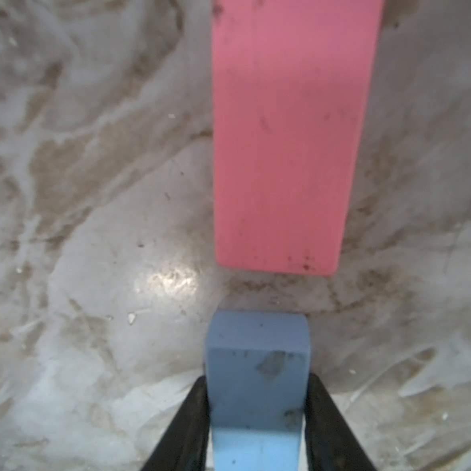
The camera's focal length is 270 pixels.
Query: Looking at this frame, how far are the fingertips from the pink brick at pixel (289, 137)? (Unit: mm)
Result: around 81 mm
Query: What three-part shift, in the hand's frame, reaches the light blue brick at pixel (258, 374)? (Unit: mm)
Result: left: 1 mm; up: 22 mm; back: 11 mm
